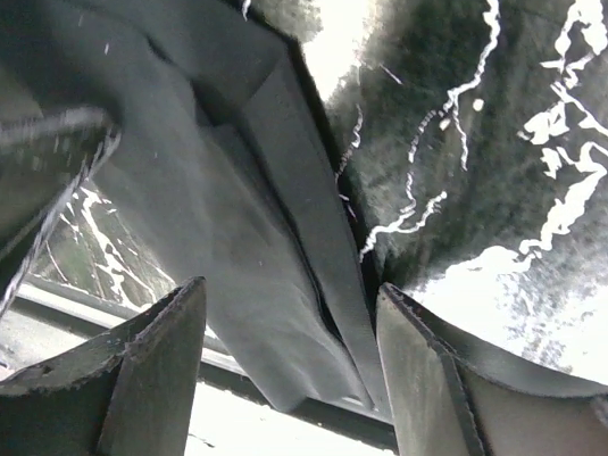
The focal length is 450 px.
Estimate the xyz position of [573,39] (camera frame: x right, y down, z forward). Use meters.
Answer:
(0.055, -0.038, 0.091)

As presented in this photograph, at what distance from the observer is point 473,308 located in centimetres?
14.0

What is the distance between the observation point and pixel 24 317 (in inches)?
11.05

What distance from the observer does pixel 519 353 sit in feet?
0.469

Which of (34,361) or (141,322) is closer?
(141,322)

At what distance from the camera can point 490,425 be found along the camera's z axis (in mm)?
64

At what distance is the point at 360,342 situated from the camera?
0.536 ft

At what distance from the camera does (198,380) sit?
0.239 meters

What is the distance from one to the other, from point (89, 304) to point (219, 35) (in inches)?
7.16

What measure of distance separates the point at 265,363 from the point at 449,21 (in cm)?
15.1

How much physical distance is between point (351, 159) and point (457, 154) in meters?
0.028

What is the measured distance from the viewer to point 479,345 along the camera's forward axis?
0.302ft

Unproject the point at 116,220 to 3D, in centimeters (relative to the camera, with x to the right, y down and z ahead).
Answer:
(-7.9, -0.3, 18.5)

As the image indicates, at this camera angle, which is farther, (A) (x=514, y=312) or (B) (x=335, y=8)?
(A) (x=514, y=312)

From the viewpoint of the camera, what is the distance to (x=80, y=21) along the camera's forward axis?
0.433 ft

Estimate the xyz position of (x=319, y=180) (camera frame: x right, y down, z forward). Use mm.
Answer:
(5, -14, 132)

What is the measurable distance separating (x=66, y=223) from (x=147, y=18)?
4.60 inches

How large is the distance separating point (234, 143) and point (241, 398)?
0.496 ft

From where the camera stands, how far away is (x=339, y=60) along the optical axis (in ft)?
0.368

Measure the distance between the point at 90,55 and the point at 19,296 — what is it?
20.3 centimetres

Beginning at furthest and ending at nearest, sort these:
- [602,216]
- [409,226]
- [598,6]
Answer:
[409,226], [602,216], [598,6]

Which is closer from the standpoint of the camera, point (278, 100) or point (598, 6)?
point (598, 6)

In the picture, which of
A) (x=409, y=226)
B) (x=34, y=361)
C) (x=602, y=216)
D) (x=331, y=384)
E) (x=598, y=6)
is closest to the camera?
(x=598, y=6)
